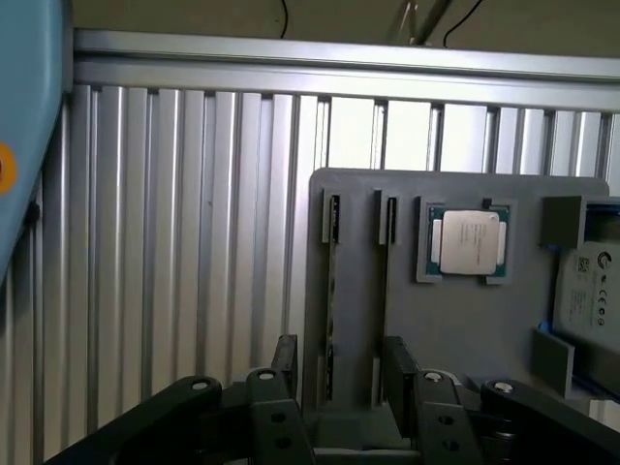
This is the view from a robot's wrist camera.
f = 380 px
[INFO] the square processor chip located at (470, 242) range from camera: 250 millimetres.
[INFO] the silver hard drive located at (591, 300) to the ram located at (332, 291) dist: 157 millimetres.
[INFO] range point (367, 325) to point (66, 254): 222 millimetres.
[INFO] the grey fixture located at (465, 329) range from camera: 267 millimetres.
